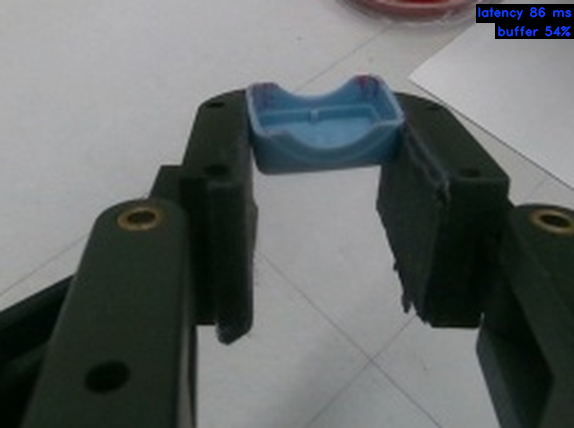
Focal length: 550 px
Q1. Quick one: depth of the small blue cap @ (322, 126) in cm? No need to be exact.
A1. 9 cm

